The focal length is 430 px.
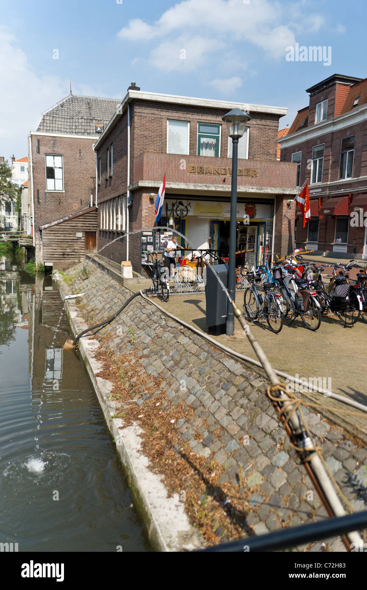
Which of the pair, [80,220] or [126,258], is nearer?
[126,258]

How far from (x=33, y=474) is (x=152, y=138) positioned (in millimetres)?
13754

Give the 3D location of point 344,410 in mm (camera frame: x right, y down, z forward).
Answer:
(1820, 1302, 4848)

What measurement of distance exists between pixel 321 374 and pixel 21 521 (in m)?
4.46

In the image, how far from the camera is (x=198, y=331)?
8.39m

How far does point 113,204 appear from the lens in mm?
22281

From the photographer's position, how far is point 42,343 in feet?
45.2

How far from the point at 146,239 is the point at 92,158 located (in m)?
19.5

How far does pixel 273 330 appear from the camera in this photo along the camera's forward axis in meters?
8.93

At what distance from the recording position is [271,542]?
147cm

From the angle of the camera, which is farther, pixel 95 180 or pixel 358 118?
pixel 95 180

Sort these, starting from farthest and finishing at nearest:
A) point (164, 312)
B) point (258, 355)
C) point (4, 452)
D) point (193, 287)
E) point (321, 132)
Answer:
point (321, 132)
point (193, 287)
point (164, 312)
point (4, 452)
point (258, 355)

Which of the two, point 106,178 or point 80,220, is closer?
point 106,178

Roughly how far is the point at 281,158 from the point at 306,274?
26.4 m

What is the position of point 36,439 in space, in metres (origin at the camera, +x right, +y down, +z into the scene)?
(-2.49, 2.44, 7.25)

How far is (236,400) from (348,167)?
24.7 m

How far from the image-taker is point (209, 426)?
5828mm

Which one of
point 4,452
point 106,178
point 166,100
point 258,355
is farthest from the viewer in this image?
point 106,178

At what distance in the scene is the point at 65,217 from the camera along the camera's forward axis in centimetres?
3117

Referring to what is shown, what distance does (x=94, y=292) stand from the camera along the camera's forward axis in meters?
17.3

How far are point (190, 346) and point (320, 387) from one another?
3011mm

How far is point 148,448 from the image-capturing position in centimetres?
615

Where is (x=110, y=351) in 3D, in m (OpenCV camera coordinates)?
(-1.81, 1.41, 10.70)
